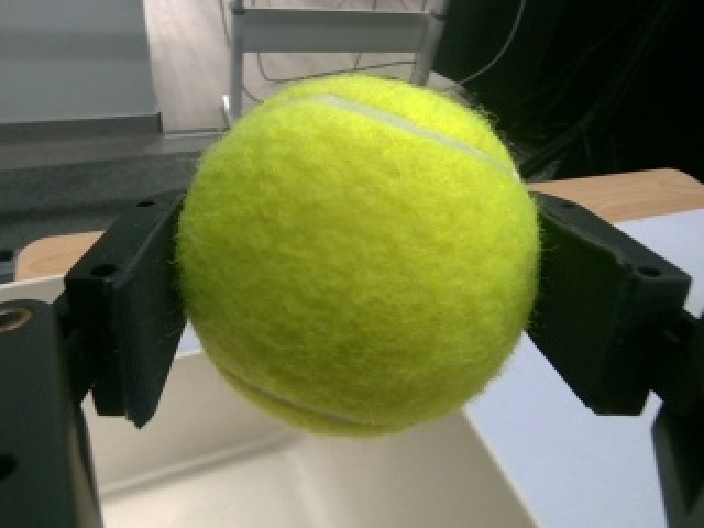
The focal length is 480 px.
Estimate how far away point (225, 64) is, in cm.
221.0
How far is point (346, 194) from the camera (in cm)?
7.6
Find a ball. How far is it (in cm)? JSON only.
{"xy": [359, 247], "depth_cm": 7.6}
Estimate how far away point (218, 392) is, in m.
0.246
